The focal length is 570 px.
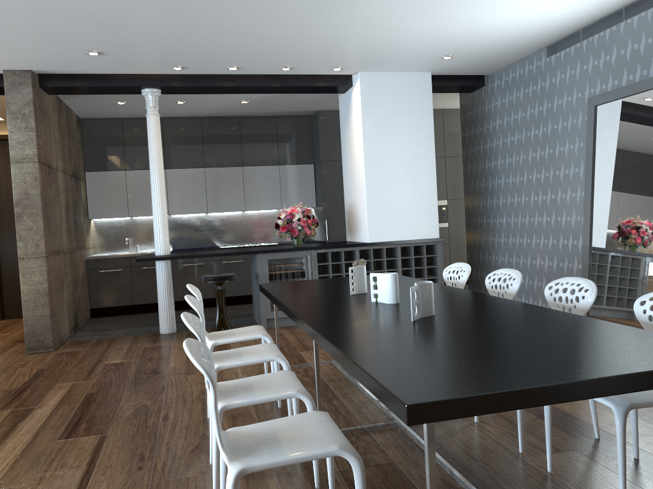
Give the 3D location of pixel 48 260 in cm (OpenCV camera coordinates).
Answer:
(-300, 18, 610)

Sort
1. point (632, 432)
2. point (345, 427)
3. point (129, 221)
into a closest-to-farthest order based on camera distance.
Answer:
point (632, 432)
point (345, 427)
point (129, 221)

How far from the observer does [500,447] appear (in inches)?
116

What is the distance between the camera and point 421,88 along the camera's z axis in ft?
22.9

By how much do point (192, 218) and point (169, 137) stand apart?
1358 mm

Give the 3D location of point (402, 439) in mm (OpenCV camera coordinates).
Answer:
(424, 1083, 3144)

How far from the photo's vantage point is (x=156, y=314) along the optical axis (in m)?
8.28

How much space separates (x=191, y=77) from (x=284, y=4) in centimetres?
240

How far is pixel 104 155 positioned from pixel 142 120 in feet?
2.58

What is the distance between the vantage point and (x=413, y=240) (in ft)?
23.0

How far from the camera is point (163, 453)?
10.3 ft

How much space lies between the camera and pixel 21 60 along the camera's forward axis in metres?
5.62

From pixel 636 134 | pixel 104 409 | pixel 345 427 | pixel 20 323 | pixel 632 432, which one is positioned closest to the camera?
pixel 632 432

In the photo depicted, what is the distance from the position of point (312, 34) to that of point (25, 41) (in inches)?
101

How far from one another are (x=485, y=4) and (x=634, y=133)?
1.74m

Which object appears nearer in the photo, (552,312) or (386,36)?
(552,312)

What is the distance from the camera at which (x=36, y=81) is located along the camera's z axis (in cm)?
611

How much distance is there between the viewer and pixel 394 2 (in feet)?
15.3

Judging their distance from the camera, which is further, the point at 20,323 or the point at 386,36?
the point at 20,323

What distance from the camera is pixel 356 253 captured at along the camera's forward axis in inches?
271

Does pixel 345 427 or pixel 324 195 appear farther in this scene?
pixel 324 195

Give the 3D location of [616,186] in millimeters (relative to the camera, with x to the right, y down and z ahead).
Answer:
(2652, -534, 5175)

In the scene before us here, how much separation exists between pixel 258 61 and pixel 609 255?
4.04m
